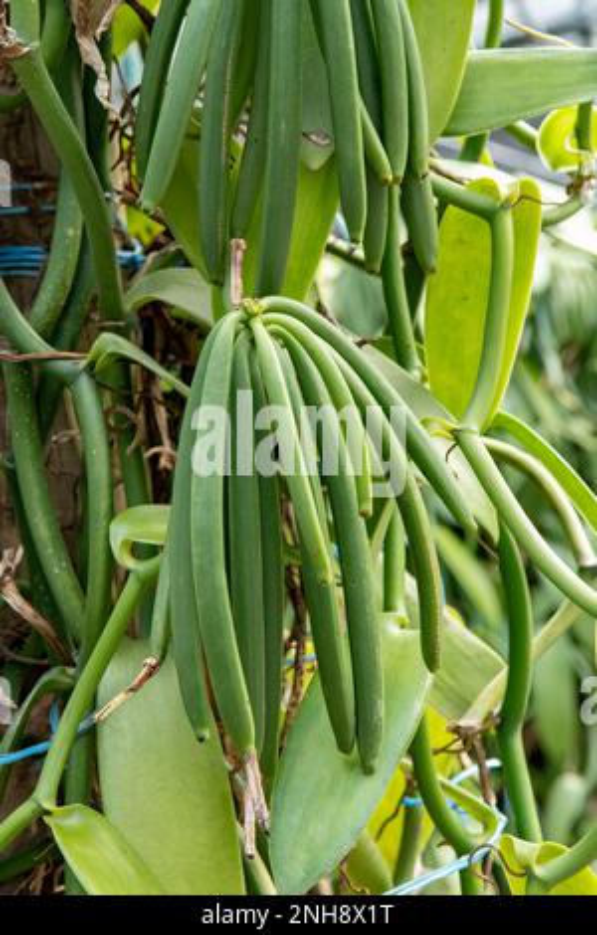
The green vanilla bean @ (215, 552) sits 74.6cm from the camera.
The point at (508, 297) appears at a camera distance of 92.8cm.
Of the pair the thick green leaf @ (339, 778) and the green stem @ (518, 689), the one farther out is the green stem.
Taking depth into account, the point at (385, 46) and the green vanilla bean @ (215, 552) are 21.7cm apart.
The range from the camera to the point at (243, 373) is 75.9cm.
